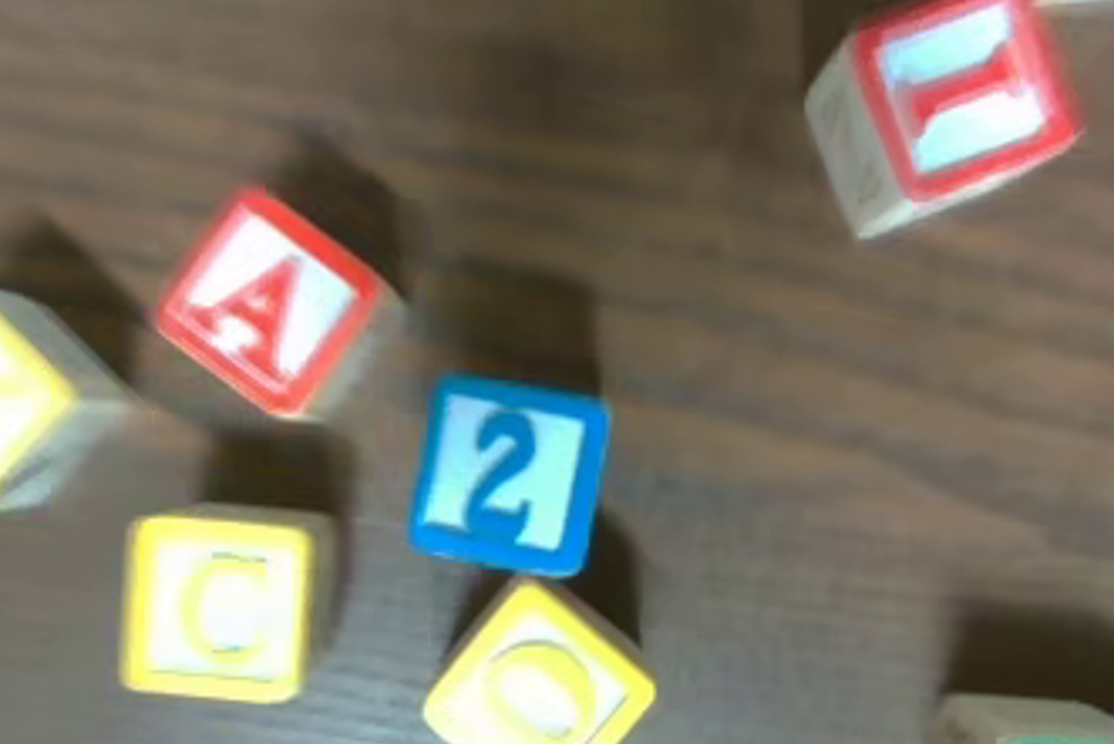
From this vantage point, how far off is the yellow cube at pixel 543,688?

That's 7 inches.

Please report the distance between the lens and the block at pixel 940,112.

The depth is 7 inches.

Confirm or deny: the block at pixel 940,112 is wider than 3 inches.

No

